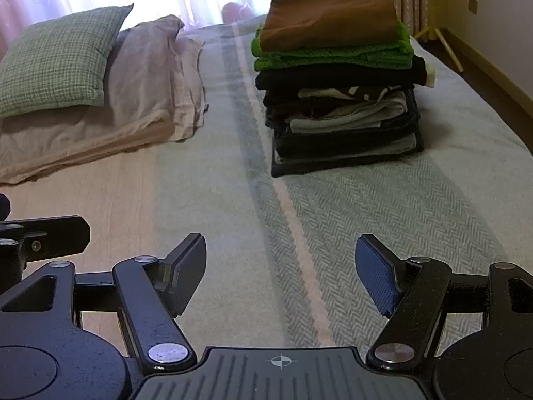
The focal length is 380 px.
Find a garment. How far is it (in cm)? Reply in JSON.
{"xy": [288, 80], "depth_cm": 67.7}
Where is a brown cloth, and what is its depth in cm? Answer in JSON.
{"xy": [323, 15], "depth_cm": 63.8}
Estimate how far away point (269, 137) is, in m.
0.904
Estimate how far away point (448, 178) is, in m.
0.671
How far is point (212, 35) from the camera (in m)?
1.392
